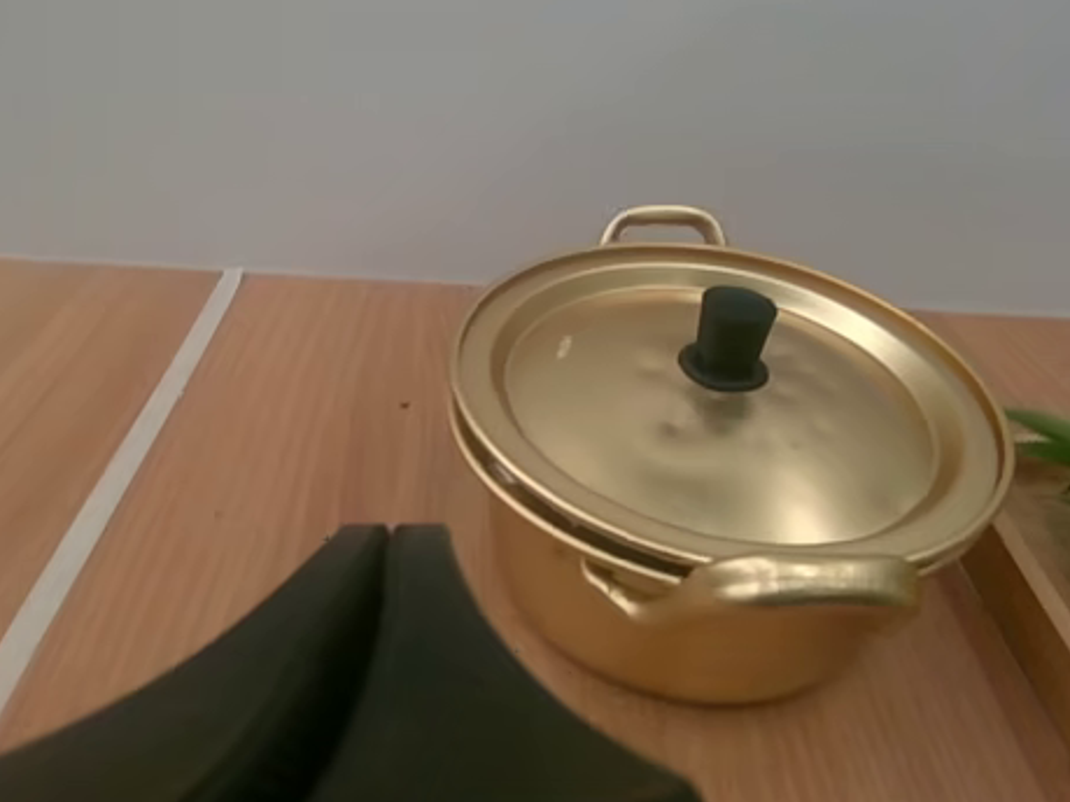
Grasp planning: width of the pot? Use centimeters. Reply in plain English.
Maybe 15.0 cm.
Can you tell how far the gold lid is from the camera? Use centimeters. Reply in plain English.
Roughly 26.4 cm.
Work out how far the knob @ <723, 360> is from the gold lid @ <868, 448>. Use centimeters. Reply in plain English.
Approximately 4.9 cm.
